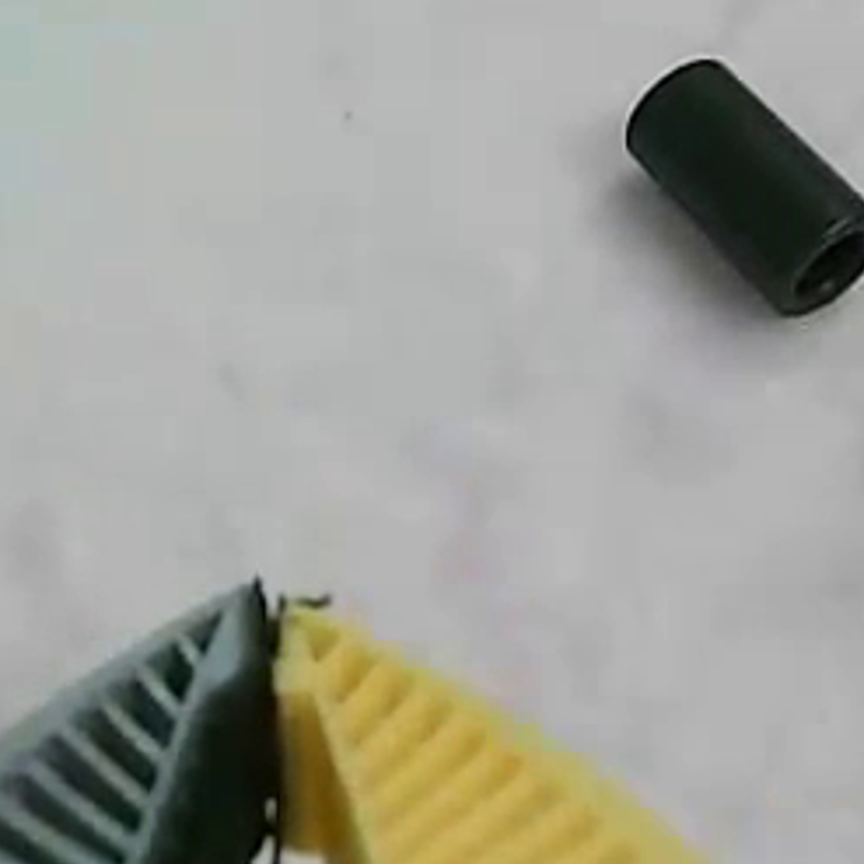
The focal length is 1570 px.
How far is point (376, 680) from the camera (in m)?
0.117
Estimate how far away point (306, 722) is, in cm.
11.6
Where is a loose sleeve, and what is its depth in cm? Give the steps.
Pixel: (757, 183)
Edge pixels: (650, 87), (848, 285)
Apparent size = sqrt((848 - 650)^2 + (285 - 87)^2) = 280 px
Real size ≈ 3.7 cm
Depth = focal length * real size / apparent size = 1570 * 3.7 / 280 = 20.7 cm
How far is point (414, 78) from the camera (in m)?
0.241
